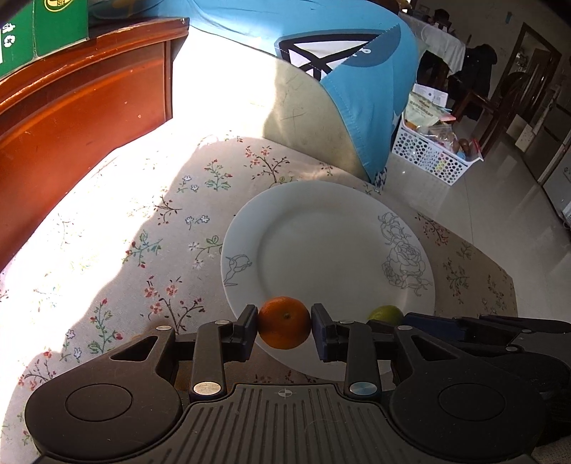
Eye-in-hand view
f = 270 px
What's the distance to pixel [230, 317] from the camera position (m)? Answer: Maybe 0.199 m.
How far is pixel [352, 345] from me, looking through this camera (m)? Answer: I'd say 0.084 m.
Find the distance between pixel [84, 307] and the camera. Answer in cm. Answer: I'd say 17.2 cm.
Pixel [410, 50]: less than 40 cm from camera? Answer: yep
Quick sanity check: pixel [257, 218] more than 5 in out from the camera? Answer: yep
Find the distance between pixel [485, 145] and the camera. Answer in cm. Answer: 145.9 cm, roughly.
